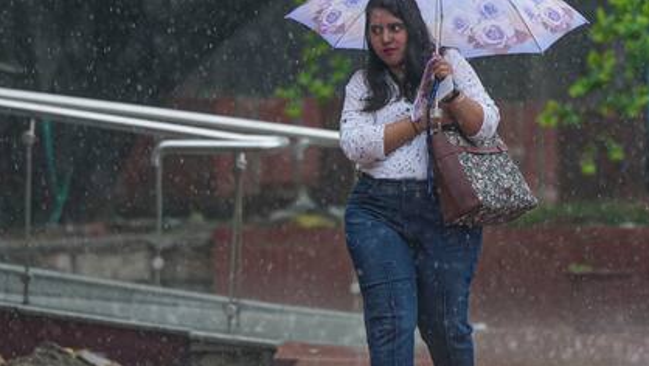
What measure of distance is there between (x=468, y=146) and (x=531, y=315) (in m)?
18.3

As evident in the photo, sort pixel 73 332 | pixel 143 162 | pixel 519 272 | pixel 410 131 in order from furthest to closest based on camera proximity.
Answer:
pixel 143 162 → pixel 519 272 → pixel 73 332 → pixel 410 131

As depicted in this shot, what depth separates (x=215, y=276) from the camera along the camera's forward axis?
3504cm

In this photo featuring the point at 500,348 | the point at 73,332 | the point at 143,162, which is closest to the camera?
the point at 73,332

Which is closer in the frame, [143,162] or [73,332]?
[73,332]

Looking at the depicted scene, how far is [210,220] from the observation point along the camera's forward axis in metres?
42.4

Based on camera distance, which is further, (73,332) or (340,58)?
(340,58)

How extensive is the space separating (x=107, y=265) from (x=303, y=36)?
651 centimetres

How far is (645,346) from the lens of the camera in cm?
2776

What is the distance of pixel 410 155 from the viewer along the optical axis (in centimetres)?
1535

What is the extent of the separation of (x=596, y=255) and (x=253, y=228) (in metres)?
3.30

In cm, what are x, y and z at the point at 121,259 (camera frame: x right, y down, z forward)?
(-160, 61, 3583)

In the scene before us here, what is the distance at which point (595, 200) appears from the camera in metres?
44.7

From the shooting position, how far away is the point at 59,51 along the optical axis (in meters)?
38.0

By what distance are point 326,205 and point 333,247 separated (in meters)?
9.54

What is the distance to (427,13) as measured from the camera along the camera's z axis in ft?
52.4

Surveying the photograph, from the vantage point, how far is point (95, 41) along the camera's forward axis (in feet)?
125

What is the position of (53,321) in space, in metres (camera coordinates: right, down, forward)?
(-1.32, 0.68, 22.17)

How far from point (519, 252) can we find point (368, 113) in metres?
18.6

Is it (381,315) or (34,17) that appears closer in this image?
(381,315)

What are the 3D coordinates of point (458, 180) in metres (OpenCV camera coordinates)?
(0.44, -0.01, 14.97)

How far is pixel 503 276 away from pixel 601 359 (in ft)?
26.3

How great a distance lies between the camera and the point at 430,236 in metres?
15.4
